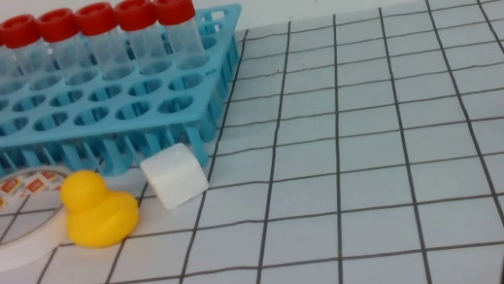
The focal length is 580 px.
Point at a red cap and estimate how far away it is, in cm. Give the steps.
Pixel: (173, 6)
Edges: (157, 13), (192, 2)
Apparent size = √((192 - 157)² + (13 - 2)²) = 37 px
True size ≈ 2.3 cm
Depth = focal length · true size / apparent size = 580 · 2.3 / 37 = 36.1 cm
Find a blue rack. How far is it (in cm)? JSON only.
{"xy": [100, 124], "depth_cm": 35.5}
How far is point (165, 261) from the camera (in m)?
0.31
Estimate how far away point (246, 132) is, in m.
0.40
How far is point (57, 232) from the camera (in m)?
0.34
